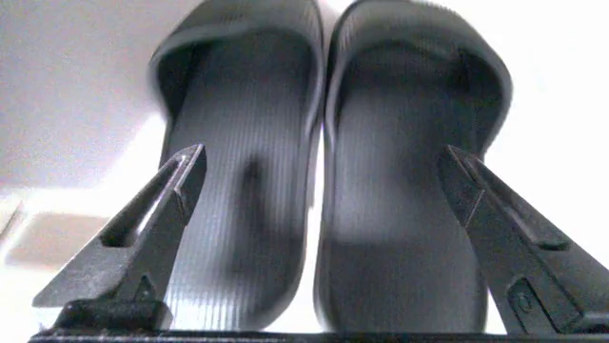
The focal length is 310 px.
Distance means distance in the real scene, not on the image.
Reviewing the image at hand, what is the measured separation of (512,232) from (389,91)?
0.417 ft

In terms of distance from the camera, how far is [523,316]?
0.079 metres

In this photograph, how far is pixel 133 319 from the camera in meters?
0.062

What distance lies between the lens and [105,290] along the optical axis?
65 mm

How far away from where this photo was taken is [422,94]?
7.49 inches

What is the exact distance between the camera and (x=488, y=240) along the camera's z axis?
0.092 metres

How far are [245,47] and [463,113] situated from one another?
0.139m

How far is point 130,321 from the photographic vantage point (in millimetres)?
62

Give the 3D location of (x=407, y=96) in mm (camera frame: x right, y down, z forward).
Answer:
(64, -45, 190)

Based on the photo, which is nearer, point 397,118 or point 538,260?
point 538,260

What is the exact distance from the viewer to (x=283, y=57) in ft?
0.634

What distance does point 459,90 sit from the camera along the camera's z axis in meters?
0.192

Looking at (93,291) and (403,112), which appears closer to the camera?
(93,291)

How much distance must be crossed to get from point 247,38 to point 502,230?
174 mm

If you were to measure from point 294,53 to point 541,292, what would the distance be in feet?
0.556

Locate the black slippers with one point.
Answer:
(238, 191)

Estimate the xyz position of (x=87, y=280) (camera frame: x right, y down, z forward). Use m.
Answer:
(-0.046, 0.023, 0.066)
